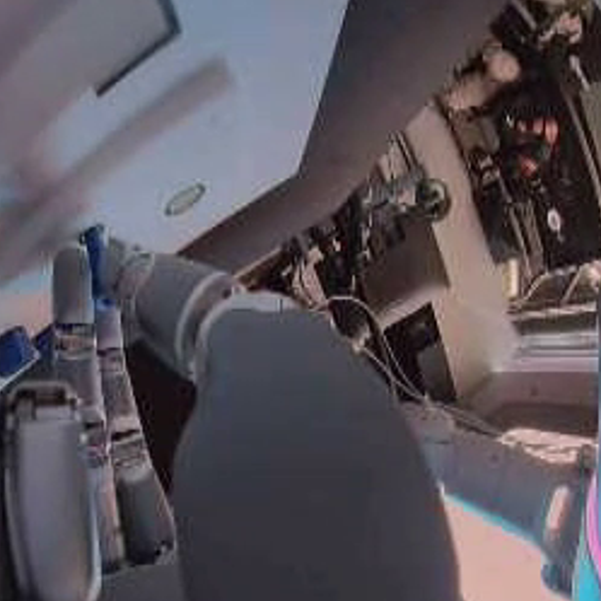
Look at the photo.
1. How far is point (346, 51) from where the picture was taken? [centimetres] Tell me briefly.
Looks like 14.3 cm.
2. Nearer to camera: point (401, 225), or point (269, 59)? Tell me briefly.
Point (269, 59) is nearer.
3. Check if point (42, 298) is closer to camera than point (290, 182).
Yes
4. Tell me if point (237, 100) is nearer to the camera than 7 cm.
No
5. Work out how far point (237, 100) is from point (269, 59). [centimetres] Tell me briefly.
Somewhere around 1.9 cm.
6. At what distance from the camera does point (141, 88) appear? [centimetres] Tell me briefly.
Close to 7.7 cm.
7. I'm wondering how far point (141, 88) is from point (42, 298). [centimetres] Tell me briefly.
The distance is about 11.4 cm.
